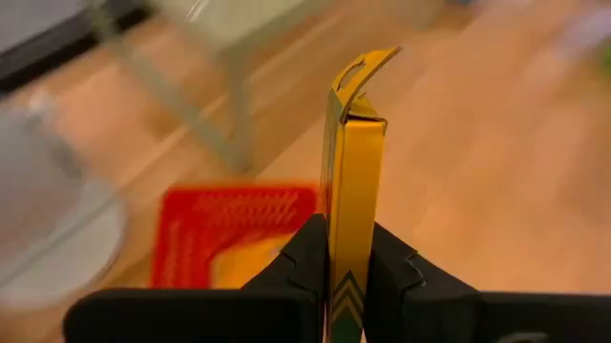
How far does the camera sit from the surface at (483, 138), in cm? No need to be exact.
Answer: 34 cm.
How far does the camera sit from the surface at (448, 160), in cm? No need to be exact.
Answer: 32 cm.
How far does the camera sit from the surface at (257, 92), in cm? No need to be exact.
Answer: 34 cm.
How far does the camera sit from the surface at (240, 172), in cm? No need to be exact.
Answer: 29 cm.
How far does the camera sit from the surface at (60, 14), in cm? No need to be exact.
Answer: 35 cm.
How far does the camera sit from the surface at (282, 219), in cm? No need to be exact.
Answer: 23 cm.
